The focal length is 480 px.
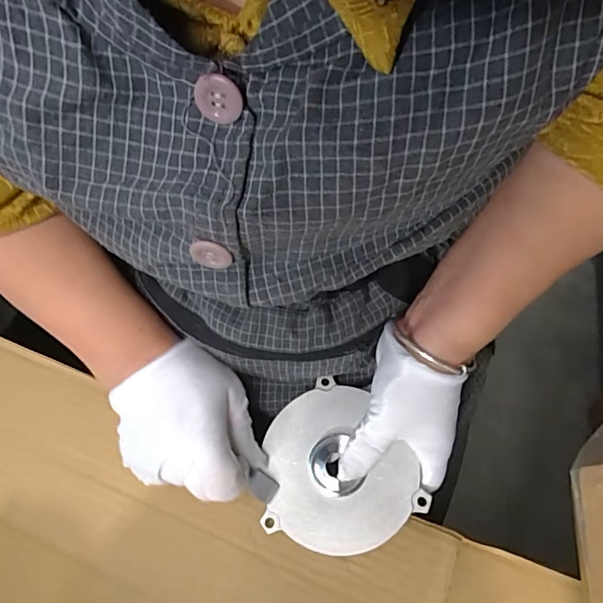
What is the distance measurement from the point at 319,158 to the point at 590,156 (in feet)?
0.60

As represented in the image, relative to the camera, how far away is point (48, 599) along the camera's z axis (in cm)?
33.7

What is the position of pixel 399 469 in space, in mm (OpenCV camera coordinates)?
(68, 117, 337)

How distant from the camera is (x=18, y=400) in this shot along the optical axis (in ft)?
1.28

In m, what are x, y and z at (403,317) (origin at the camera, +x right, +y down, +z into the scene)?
(0.070, 0.011, 0.333)

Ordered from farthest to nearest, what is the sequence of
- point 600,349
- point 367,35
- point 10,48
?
point 600,349, point 10,48, point 367,35

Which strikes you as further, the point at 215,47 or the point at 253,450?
the point at 253,450

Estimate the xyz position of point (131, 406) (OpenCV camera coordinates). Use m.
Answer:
(-0.118, 0.072, 0.333)

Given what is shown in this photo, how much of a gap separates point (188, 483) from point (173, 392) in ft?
0.19

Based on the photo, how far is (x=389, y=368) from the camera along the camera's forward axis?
0.31 metres

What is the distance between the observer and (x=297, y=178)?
18.5 centimetres

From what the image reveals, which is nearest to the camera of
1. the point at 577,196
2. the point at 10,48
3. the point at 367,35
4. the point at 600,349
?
the point at 367,35

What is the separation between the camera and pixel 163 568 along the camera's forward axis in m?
0.34

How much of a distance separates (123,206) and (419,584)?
300 millimetres

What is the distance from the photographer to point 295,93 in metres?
0.18

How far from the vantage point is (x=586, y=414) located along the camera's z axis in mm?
1074

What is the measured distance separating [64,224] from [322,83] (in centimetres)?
22.1

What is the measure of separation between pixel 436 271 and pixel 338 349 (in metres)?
0.09

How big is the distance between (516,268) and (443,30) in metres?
0.18

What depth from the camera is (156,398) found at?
0.33m

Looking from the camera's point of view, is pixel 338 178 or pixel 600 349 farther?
pixel 600 349

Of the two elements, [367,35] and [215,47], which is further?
[215,47]

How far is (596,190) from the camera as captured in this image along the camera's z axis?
275mm
